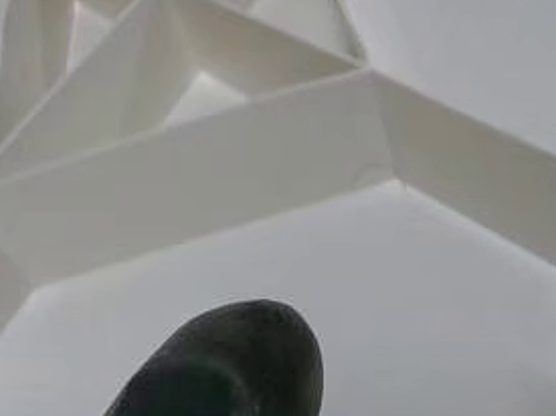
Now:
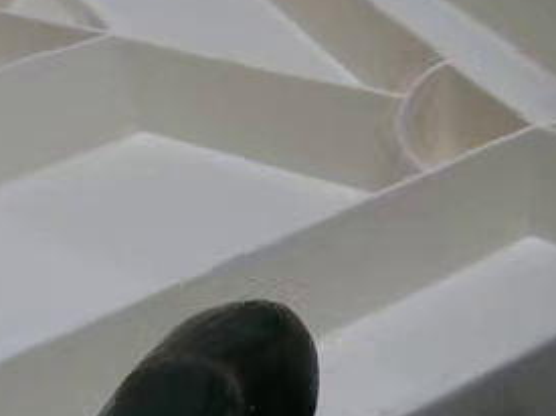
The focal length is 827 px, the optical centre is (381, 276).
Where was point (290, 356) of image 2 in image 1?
on the gripper
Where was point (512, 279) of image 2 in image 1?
out of view
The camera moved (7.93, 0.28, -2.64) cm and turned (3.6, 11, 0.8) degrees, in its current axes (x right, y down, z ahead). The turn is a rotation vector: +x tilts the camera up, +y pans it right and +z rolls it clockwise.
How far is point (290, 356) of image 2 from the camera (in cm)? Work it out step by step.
Match in image 1: it moves with the camera, so can't triangulate
Depth by eye: about 9.7 cm
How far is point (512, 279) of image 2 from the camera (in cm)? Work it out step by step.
Match in image 1: out of view, so can't triangulate
Depth by eye: about 12.5 cm
